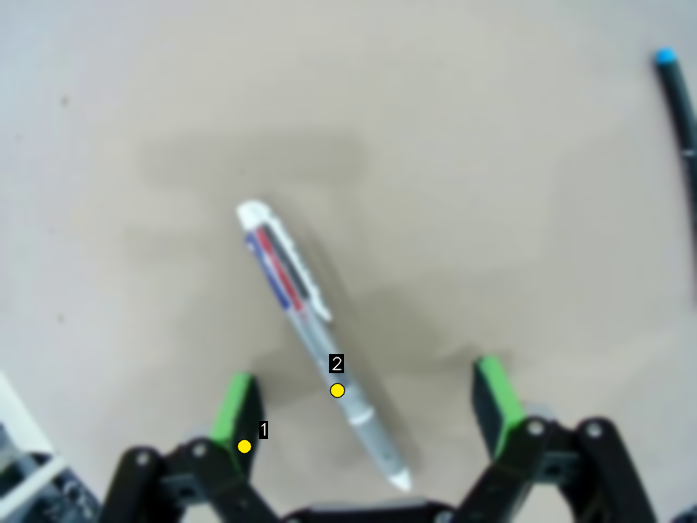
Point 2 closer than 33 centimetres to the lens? yes
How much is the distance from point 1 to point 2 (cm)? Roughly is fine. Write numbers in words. four centimetres
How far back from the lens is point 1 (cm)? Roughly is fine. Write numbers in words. eleven centimetres
